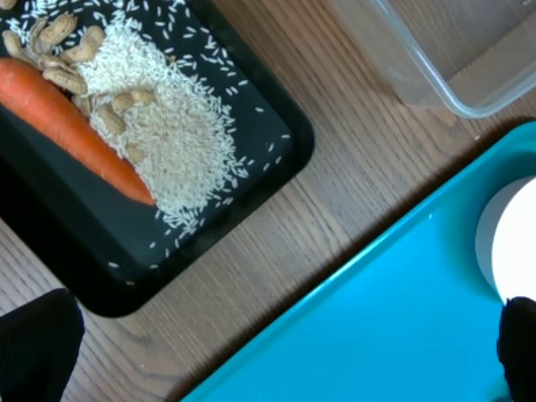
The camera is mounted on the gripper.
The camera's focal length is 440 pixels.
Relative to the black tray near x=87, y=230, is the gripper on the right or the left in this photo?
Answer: right
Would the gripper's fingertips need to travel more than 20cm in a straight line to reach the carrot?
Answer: yes
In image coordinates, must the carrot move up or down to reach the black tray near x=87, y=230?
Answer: down
